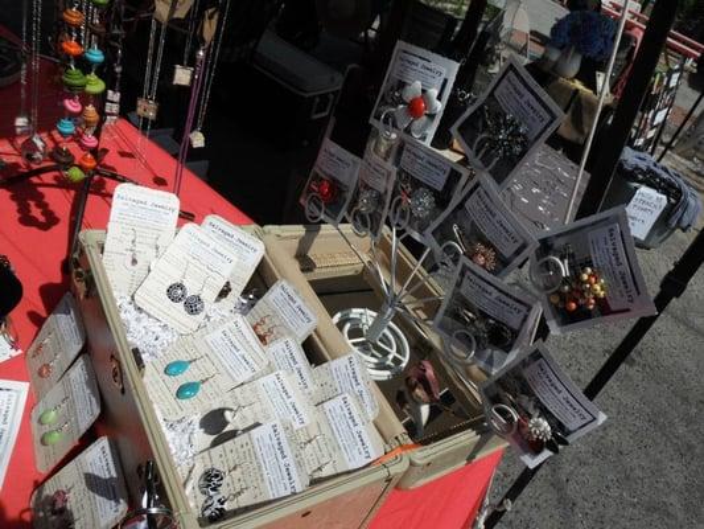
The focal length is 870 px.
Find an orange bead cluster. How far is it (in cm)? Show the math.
Position in the image: (580, 291)
Edges: (552, 303), (604, 281)
Size in the image = sqrt((604 - 552)^2 + (303 - 281)^2) = 56 px
Actual size ≈ 3.4 cm
Distance from the camera = focal length * actual size / size in the image = 870 * 3.4 / 56 = 52.8 cm
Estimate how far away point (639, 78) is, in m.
0.51
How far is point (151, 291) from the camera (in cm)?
62.6
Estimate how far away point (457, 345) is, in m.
0.61
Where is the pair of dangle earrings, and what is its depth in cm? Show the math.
Position in the image: (185, 296)
Edges: (172, 283), (202, 311)
Size in the image = sqrt((202 - 172)^2 + (311 - 283)^2) = 41 px
Actual size ≈ 3.0 cm
Distance from the camera = focal length * actual size / size in the image = 870 * 3.0 / 41 = 63.7 cm
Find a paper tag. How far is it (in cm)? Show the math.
Position in the image: (65, 413)
Edges: (38, 468), (89, 359)
Size in the image = sqrt((89 - 38)^2 + (468 - 359)^2) = 120 px
Actual size ≈ 8.1 cm
Distance from the camera = focal length * actual size / size in the image = 870 * 8.1 / 120 = 58.7 cm
